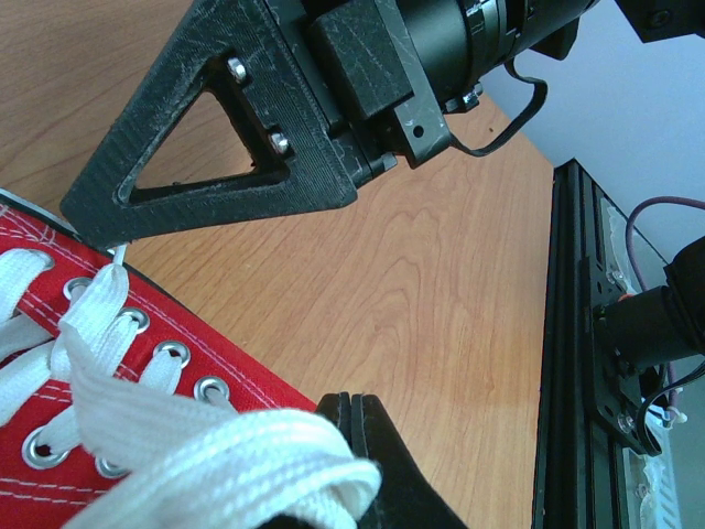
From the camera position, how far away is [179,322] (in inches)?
5.26

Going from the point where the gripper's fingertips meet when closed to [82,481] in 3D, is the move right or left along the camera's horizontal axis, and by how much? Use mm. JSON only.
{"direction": "left", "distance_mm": 64}

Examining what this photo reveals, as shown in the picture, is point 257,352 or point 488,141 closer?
point 257,352

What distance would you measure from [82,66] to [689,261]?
16.91 inches

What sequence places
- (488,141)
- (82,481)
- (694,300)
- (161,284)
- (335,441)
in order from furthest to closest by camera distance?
(488,141)
(694,300)
(161,284)
(82,481)
(335,441)

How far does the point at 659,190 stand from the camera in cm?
60.5

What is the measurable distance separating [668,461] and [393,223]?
328mm

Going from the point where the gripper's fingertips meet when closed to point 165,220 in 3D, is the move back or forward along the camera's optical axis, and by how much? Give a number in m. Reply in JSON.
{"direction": "forward", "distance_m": 0.030}

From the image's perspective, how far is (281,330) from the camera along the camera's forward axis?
0.21 meters

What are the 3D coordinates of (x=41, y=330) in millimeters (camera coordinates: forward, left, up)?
(114, 82, -17)

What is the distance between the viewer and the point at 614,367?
0.36 m

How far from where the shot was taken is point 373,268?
0.27m

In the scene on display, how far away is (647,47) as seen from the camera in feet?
1.67

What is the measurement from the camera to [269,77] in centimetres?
11.1

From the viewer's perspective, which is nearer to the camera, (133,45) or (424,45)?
(424,45)

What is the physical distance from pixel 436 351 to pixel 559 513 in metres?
0.13

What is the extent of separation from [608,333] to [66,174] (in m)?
0.41

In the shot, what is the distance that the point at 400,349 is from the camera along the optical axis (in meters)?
0.25

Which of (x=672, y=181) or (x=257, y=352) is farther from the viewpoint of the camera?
(x=672, y=181)

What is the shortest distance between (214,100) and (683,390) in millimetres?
548

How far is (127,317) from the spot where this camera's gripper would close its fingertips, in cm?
7.2

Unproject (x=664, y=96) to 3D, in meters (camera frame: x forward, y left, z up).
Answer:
(0.535, -0.398, 0.214)

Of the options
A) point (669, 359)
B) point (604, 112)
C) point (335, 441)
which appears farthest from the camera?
point (604, 112)

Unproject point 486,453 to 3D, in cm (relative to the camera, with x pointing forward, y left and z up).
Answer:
(25.3, -8.2, -11.0)

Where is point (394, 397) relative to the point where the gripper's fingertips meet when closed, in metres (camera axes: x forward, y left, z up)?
(0.137, -0.024, -0.036)

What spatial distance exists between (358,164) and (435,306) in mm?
180

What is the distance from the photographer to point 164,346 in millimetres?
123
